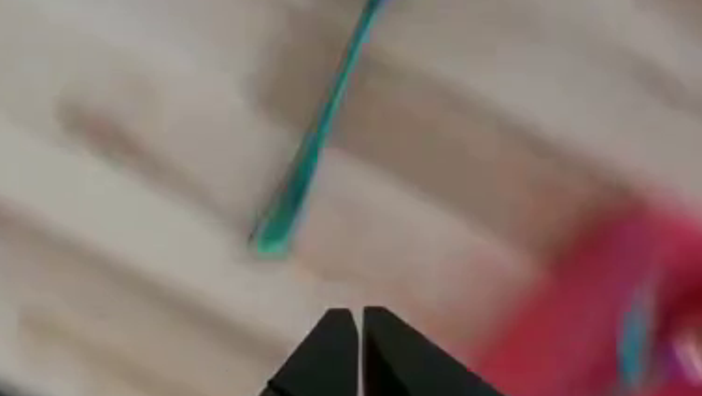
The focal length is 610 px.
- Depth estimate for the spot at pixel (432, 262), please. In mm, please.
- 253 mm.
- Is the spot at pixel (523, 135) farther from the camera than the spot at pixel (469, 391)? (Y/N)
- Y.
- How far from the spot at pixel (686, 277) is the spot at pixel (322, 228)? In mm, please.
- 148 mm.
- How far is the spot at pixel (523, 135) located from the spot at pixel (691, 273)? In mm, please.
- 92 mm.
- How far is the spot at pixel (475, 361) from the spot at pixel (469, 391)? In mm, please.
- 206 mm.
